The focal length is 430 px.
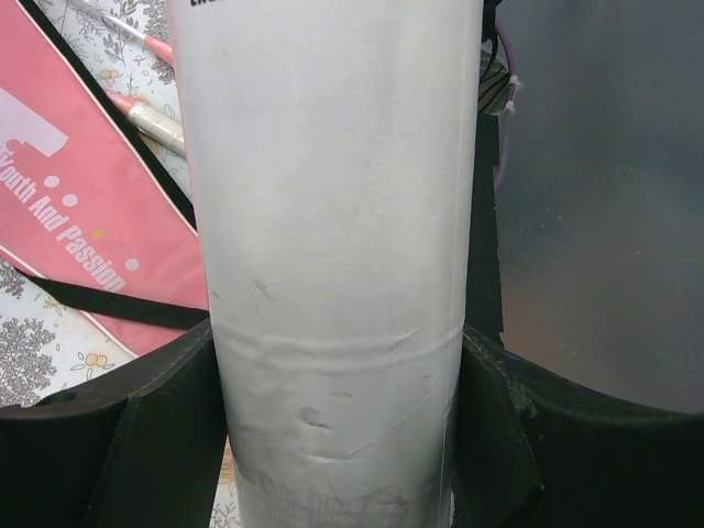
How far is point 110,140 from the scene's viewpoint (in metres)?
0.377

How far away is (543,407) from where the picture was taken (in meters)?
0.072

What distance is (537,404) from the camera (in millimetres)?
75

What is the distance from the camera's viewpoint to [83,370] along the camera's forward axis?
0.340 metres

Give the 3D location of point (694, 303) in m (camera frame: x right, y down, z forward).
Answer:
(0.365, 0.036, 0.443)

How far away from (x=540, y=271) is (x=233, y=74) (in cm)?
41.8

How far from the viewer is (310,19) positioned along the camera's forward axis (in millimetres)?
68

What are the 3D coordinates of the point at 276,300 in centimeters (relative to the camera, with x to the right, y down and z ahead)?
(-1.3, 0.6, 8.5)

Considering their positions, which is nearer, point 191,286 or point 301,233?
point 301,233

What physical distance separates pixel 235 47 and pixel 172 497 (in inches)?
3.54

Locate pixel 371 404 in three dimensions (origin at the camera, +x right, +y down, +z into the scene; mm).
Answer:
(6, 29, 91)

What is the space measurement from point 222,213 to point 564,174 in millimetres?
477

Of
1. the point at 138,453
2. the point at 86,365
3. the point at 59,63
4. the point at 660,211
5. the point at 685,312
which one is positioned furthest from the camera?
the point at 660,211

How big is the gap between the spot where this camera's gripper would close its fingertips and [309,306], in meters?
0.067

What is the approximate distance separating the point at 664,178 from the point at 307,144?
562 mm

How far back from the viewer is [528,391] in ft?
0.268

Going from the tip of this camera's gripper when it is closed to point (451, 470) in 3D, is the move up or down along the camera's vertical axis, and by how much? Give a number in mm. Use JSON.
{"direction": "down", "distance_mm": 38}

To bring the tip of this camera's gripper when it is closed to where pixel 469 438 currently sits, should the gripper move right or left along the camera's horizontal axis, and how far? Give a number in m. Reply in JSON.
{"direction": "right", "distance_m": 0.034}

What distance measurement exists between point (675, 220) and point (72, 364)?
612mm

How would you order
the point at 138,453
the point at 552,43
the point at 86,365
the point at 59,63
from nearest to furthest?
the point at 138,453
the point at 86,365
the point at 59,63
the point at 552,43

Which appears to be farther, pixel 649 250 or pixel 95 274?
pixel 649 250

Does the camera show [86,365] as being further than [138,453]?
Yes

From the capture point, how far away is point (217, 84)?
0.250ft

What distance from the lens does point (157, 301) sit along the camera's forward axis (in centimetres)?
34.2

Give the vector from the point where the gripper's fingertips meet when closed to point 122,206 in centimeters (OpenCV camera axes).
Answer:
(-18.6, -7.0, 21.5)

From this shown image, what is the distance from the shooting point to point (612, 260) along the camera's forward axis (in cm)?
44.5
